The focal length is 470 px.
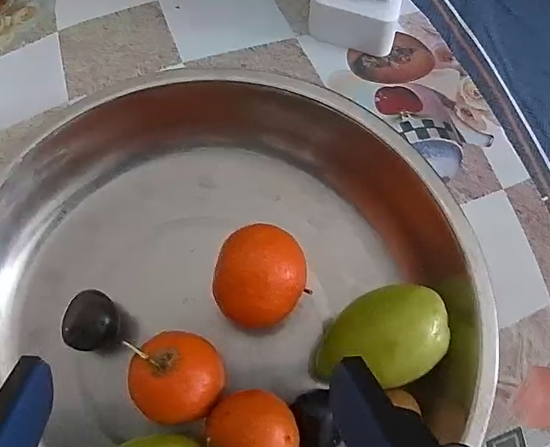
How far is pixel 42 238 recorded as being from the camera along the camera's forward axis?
20.3 centimetres

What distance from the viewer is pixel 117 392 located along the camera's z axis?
0.604 feet

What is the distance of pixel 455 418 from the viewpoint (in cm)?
15.9

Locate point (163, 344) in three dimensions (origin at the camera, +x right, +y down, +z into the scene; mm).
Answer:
(-40, 45, 164)

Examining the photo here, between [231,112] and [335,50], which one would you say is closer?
[231,112]

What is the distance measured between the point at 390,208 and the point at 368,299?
1.85 inches

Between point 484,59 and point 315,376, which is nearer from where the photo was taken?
point 315,376

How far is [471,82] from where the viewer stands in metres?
0.246

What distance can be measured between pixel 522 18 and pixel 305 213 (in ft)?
0.718

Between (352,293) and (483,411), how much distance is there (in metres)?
0.077

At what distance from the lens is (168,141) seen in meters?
0.217

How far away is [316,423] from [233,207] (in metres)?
0.103

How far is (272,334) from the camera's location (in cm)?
19.6

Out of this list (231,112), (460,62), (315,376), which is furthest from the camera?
(460,62)

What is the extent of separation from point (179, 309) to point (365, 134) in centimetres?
11.1

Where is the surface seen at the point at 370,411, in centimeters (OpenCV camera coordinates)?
(2.1, 3.9, 9.2)

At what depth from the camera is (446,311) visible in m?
0.180

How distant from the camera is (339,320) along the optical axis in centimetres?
17.6

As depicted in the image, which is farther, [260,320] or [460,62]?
[460,62]

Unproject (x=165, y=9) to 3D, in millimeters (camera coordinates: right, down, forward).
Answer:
(-63, -133, 262)

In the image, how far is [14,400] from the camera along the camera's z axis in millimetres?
81

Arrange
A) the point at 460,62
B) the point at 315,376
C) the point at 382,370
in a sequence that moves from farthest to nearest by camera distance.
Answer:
1. the point at 460,62
2. the point at 315,376
3. the point at 382,370

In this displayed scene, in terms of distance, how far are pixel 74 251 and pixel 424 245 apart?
15.8cm
